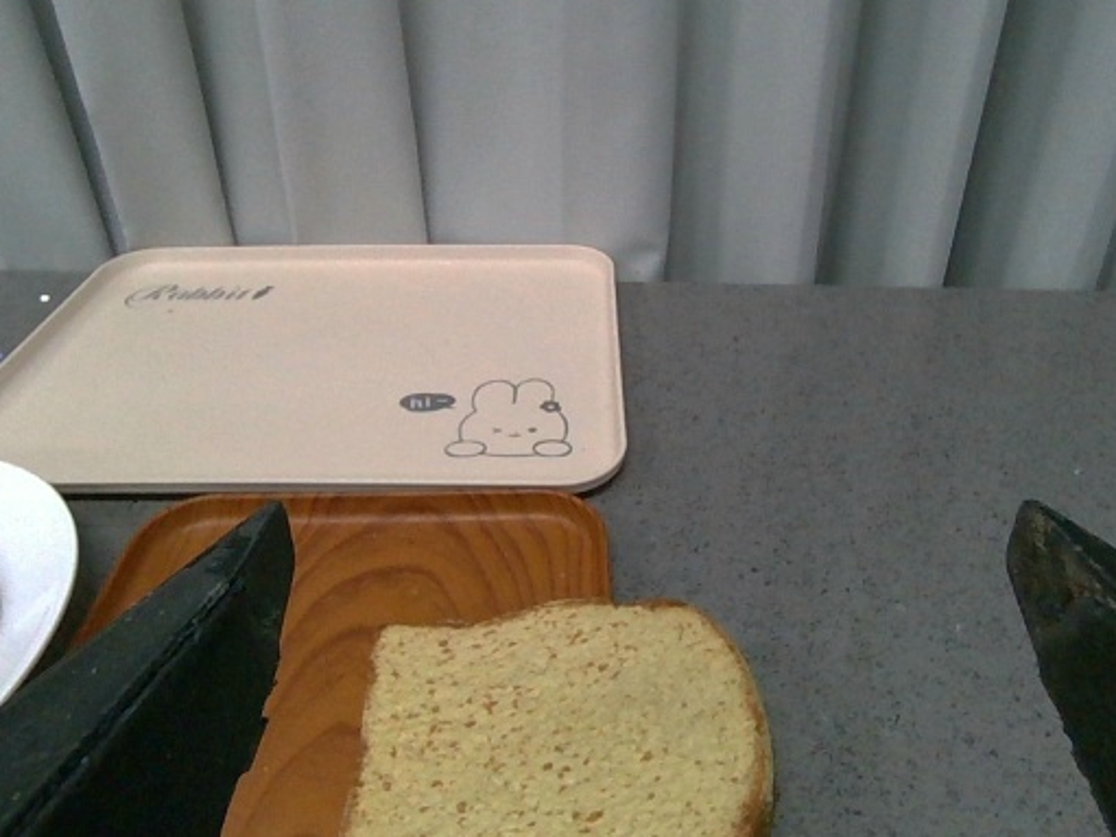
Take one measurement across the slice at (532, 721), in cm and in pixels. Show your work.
Real size ≈ 14.1 cm
Endpoints: (365, 721), (765, 721)
Size in pixels = 765 − 365 = 400 px
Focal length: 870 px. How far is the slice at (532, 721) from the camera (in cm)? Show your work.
Depth = focal length × real size ÷ size in pixels = 870 × 14.1 ÷ 400 = 30.7 cm
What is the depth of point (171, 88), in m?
0.586
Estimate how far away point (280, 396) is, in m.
0.519
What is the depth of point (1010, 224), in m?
0.628
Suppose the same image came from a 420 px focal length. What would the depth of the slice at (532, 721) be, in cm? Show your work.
Depth = focal length × real size ÷ size in pixels = 420 × 14.1 ÷ 400 = 14.8 cm
